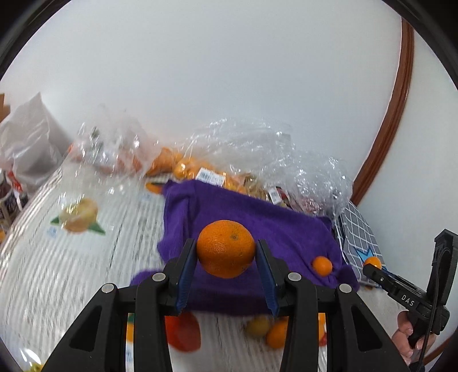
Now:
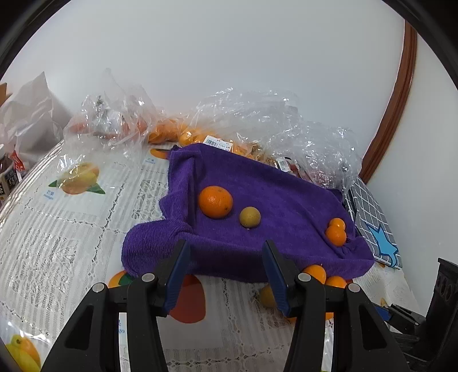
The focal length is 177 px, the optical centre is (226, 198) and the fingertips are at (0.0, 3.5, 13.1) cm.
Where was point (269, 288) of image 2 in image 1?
[256, 319]
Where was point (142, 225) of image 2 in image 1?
[143, 268]
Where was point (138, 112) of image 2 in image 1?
[133, 148]
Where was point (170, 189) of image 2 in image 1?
[166, 230]
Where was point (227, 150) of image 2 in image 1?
[220, 184]
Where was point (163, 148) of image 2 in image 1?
[158, 181]
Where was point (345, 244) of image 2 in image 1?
[331, 273]
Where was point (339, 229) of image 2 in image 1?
[325, 261]
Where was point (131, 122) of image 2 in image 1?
[126, 157]
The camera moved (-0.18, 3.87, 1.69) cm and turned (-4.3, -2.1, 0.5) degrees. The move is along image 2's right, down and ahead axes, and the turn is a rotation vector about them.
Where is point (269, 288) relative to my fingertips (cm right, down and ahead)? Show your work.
Same point in image 1: (256, 319)
Lens distortion: too large to triangulate
Estimated depth: about 14.7 cm
Right of the camera: about 4.1 cm
Down from the camera: about 8.4 cm
From the fingertips = (right, down, depth) - fingertips = (4.1, 8.4, 14.7) - (0.0, 3.5, 13.1) = (4.1, 4.9, 1.6) cm
Between the fingers? no
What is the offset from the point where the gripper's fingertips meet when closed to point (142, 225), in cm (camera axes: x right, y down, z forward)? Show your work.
Same point in image 1: (143, 268)
Lens distortion: too large to triangulate
Estimated depth: about 13.7 cm
Right of the camera: about -7.1 cm
Down from the camera: about 2.3 cm
From the fingertips = (right, down, depth) - fingertips = (-7.1, 2.3, 13.7) - (0.0, 3.5, 13.1) = (-7.1, -1.2, 0.6) cm
Between the fingers? no
